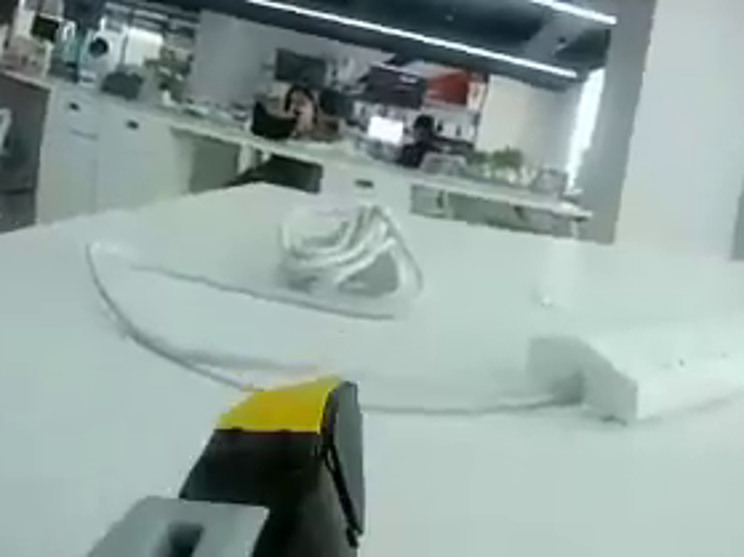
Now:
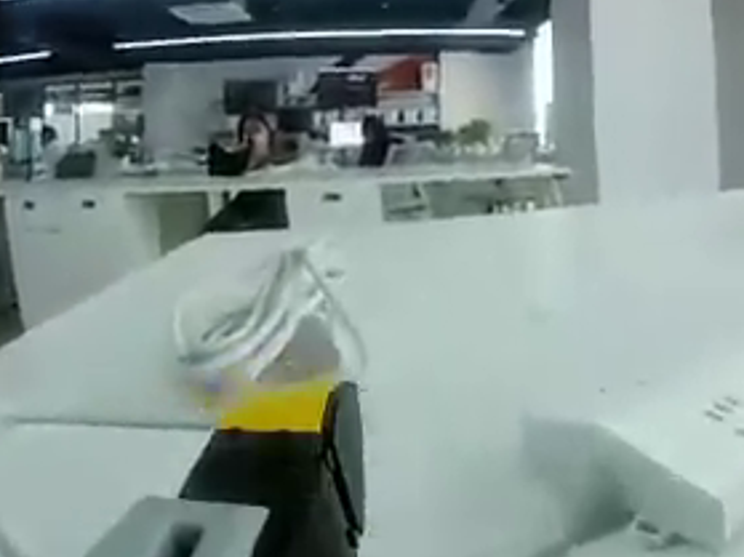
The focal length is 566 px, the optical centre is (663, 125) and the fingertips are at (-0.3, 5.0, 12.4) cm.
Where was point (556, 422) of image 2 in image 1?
[554, 339]
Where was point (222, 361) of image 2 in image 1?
[318, 263]
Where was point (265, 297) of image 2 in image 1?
[351, 230]
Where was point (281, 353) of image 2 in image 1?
[360, 271]
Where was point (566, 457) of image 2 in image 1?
[556, 363]
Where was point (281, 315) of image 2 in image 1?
[363, 247]
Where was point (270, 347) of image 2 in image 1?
[354, 264]
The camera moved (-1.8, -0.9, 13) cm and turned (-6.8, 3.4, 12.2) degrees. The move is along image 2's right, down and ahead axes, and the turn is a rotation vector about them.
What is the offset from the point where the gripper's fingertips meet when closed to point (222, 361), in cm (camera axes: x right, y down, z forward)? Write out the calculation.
In image 1: (318, 263)
Lens distortion: too large to triangulate
Depth by eye ≈ 18.9 cm
Right of the camera ≈ -20.9 cm
Down from the camera ≈ 11.2 cm
Offset = (right, down, depth) - fingertips = (-20.9, 11.2, 18.9) - (-0.3, 5.0, 12.4) = (-20.6, 6.2, 6.5) cm
Between the fingers? no
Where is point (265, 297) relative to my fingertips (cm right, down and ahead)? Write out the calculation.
In image 1: (351, 230)
Lens distortion: too large to triangulate
Depth by eye ≈ 24.2 cm
Right of the camera ≈ -21.8 cm
Down from the camera ≈ 9.4 cm
Offset = (right, down, depth) - fingertips = (-21.8, 9.4, 24.2) - (-0.3, 5.0, 12.4) = (-21.5, 4.4, 11.8) cm
Between the fingers? no
